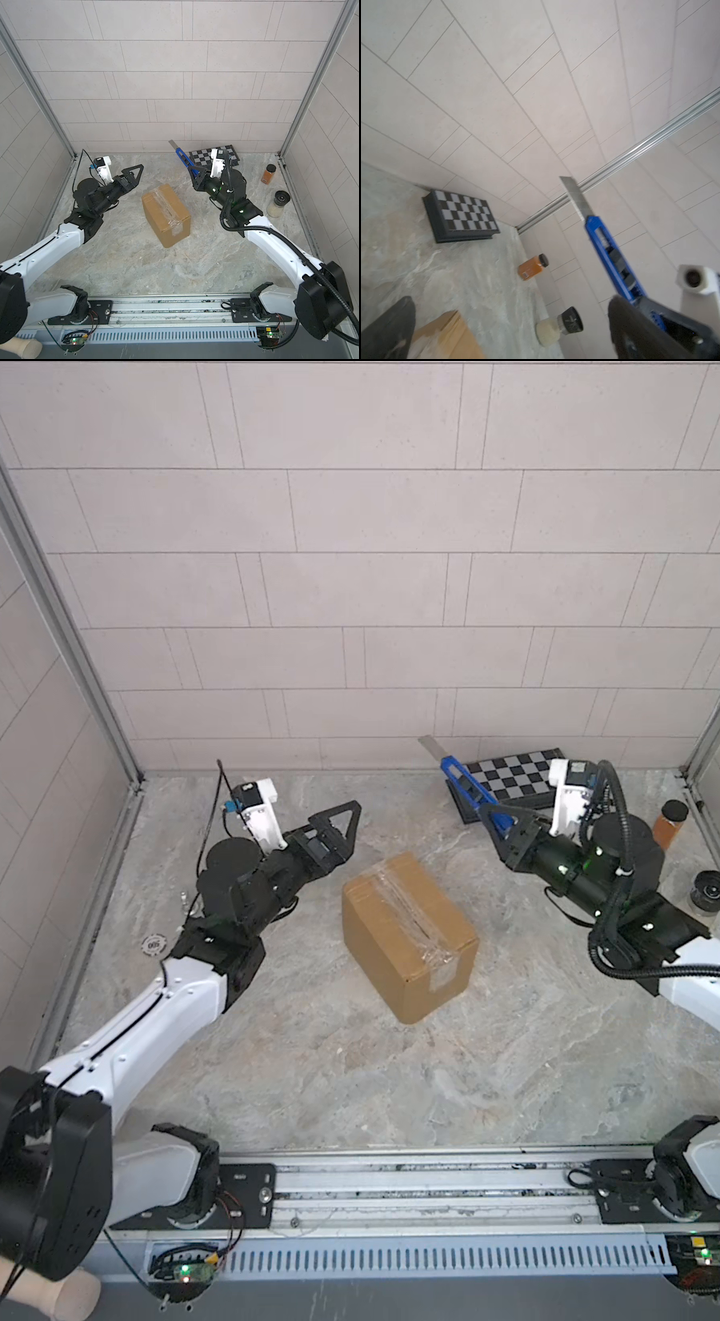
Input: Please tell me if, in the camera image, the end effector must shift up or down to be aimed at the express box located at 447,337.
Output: down
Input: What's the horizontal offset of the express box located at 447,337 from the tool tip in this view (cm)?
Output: left by 6.2 centimeters
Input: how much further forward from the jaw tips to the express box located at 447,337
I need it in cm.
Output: 5.9 centimeters
